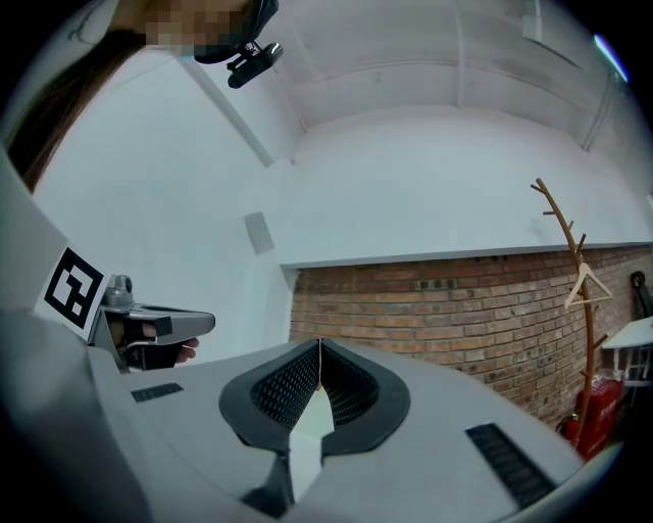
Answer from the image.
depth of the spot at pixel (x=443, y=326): 569 mm
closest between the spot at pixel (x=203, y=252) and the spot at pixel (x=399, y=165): the spot at pixel (x=203, y=252)
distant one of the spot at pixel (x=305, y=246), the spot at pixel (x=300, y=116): the spot at pixel (x=300, y=116)
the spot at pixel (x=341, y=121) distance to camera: 1294 mm
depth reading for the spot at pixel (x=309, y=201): 937 mm
